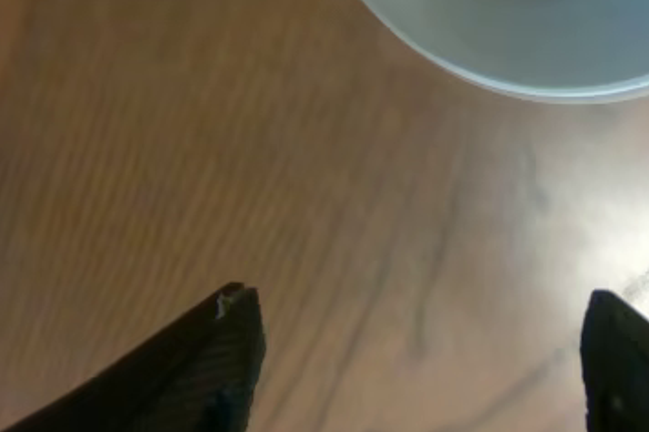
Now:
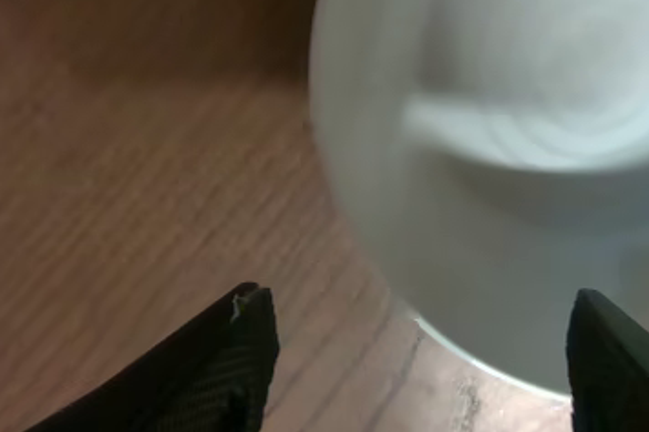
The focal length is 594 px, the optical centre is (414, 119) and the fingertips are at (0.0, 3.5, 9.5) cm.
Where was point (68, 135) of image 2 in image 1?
[158, 27]
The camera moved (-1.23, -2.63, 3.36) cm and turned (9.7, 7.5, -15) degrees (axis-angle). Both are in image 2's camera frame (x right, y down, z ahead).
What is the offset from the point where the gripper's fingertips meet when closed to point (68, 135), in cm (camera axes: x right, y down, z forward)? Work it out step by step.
Same point in image 1: (158, 27)
Lens distortion: small
Corrected for the turn = (158, 27) rotated by (-9.7, -7.5, 15) degrees = (89, 49)
Shift in y = 49 − 135 = -86 px
Pixels from centre = 49 − 119 = -70 px
Depth = (focal length × move down − pixels from centre × move ahead) ÷ shift = (594 × (-2.63) − (-70) × 3.36) ÷ (-86) = (-1562.22 − (-235.2)) ÷ (-86) = -1327.02 ÷ (-86) = 15.4 cm
Right of the camera = (x − centre x) × depth ÷ focal length = (68 − 414) × 15.4 ÷ 594 = -9.0 cm
Down from the camera = (y − centre y) × depth ÷ focal length = (135 − 119) × 15.4 ÷ 594 = 0.4 cm
Offset = (right, down, depth) − fingertips = (-9.0, 0.4, 15.4) − (0.0, 3.5, 9.5) = (-9.0, -3.1, 5.9) cm
Would closing now pinch that exact spot? no
